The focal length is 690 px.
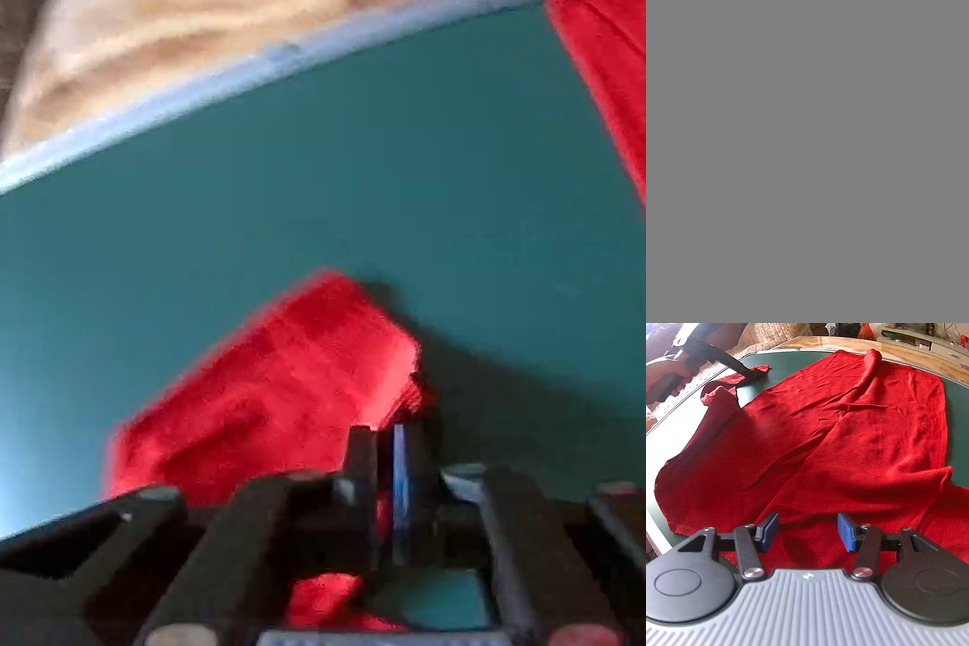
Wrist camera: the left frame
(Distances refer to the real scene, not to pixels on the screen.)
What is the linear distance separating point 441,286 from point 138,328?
0.112 metres

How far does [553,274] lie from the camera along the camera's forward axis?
21.4 cm

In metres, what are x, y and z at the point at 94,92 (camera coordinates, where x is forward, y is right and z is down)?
(0.384, -0.140, -0.136)

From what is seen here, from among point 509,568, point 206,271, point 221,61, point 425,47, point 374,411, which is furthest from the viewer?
point 221,61

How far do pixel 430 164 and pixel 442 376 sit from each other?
0.092m

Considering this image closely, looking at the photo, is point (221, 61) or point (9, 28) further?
point (9, 28)

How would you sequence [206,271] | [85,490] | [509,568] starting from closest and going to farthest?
[509,568], [85,490], [206,271]

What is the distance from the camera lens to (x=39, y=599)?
0.066 m

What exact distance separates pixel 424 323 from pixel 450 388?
26 millimetres

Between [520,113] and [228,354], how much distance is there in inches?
5.83

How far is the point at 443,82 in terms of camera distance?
0.919ft

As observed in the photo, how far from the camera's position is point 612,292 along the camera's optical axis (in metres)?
0.204

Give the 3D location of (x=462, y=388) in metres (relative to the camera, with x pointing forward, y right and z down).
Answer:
(0.201, 0.041, 0.020)

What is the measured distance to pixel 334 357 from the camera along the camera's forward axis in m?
0.207

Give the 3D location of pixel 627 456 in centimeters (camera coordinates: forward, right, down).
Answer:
(17.4, 8.3, 3.8)

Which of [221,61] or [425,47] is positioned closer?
[425,47]

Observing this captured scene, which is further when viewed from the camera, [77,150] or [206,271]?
[77,150]

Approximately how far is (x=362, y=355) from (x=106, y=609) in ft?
0.469

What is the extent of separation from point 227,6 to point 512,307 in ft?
0.969

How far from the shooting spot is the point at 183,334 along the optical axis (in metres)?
0.246

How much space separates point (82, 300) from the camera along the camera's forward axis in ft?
0.885

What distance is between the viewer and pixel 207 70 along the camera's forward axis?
35.7cm

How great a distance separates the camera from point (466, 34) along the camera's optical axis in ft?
0.965
